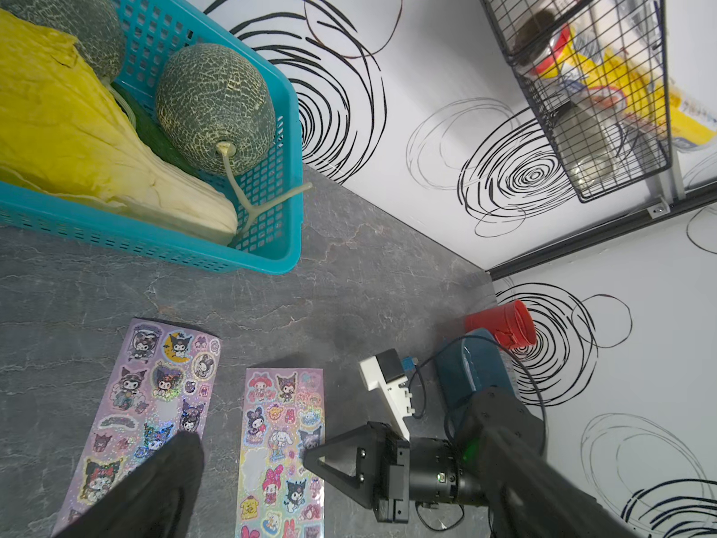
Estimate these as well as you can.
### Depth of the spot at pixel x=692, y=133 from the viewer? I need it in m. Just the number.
0.350

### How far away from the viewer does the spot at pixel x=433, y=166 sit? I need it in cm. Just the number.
60.0

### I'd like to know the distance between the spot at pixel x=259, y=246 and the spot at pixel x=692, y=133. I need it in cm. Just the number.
47.8

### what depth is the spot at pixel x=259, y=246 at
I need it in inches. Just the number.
12.3

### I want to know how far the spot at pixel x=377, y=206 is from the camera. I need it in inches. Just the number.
26.4

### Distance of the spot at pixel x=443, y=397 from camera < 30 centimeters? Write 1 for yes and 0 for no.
0

